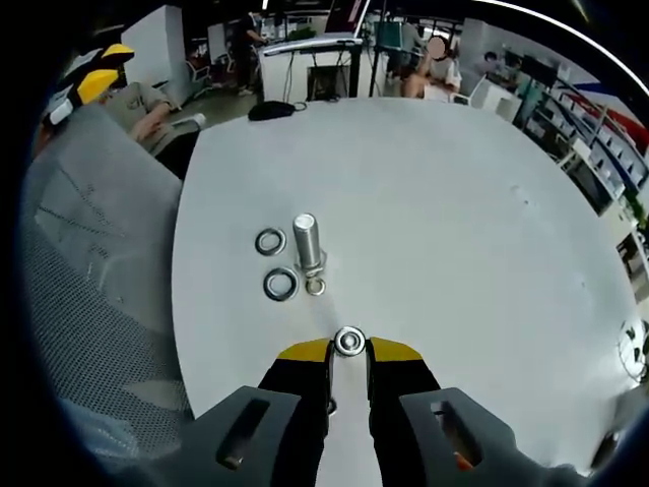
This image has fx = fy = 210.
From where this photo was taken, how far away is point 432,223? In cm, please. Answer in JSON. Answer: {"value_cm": 24.6}
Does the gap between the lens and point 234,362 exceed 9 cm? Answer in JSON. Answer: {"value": true}
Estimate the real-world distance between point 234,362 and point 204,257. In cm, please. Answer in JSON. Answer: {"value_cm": 12.7}
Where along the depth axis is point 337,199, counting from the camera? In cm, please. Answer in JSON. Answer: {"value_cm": 27.0}
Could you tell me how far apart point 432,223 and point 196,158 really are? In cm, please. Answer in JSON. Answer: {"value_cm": 44.3}
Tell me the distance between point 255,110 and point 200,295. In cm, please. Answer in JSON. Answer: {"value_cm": 42.4}
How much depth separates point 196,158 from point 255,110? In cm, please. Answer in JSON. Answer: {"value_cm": 5.5}
